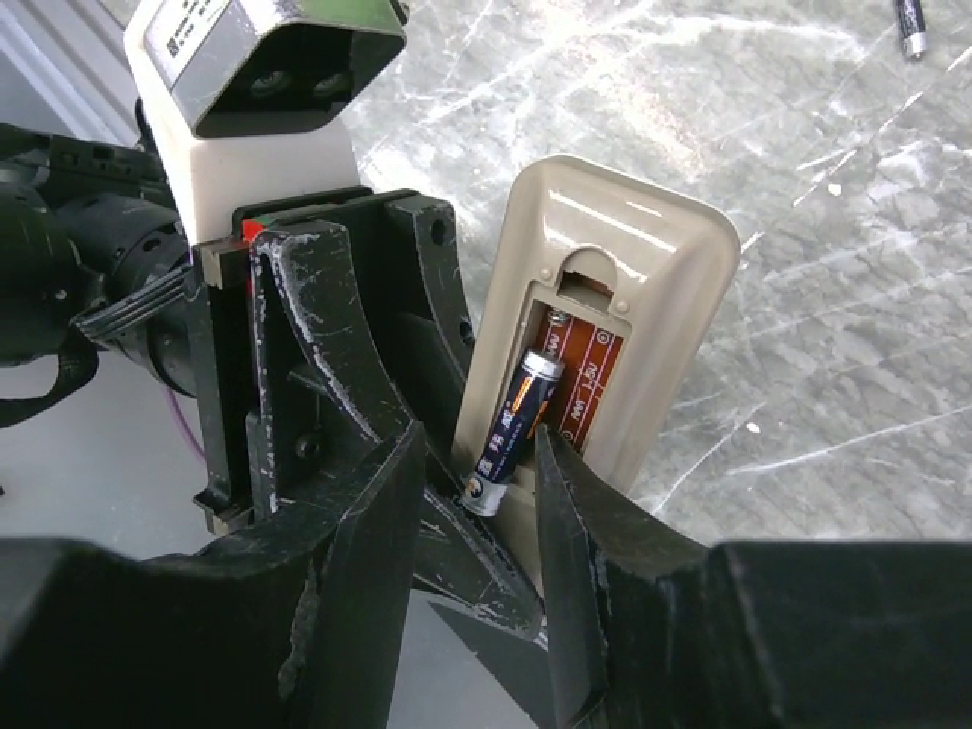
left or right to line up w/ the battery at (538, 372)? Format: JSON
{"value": "right"}

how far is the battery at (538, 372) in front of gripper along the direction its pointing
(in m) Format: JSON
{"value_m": 0.009}

